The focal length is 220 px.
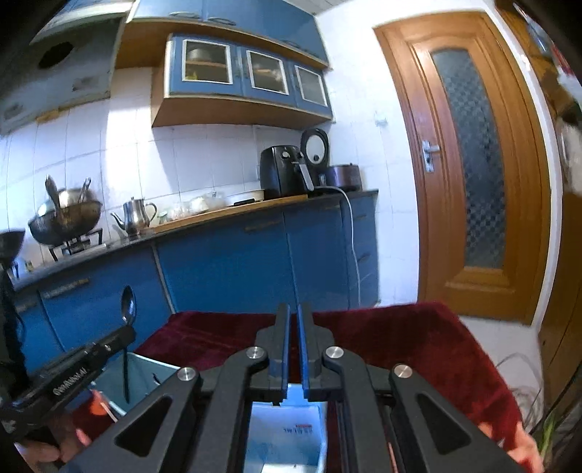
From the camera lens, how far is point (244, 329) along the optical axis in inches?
15.05

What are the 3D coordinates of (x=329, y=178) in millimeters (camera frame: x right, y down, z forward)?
(215, -429, 1227)

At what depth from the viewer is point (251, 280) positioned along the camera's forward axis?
2.414 ft

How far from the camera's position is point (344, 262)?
112.7 cm

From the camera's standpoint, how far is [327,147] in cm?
141.0

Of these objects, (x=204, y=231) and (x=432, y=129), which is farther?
(x=432, y=129)

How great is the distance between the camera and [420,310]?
33.7 centimetres

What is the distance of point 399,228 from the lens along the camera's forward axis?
126.5 centimetres

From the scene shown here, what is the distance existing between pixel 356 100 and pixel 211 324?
1485 mm

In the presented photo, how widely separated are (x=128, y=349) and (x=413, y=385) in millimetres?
669

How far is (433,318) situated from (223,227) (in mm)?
590

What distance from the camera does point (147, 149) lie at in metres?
0.837

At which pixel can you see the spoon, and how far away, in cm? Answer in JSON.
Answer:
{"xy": [127, 313], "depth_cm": 16.8}

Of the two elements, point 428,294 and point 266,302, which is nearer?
point 266,302

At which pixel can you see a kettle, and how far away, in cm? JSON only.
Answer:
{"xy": [135, 214], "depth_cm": 76.7}

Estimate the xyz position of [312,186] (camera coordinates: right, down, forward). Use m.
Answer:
(0.100, -0.319, 1.038)

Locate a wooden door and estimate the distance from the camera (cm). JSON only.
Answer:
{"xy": [473, 171], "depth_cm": 82.4}

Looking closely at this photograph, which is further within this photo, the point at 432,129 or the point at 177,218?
the point at 432,129

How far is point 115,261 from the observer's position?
432 millimetres

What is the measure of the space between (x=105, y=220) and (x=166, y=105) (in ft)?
1.872
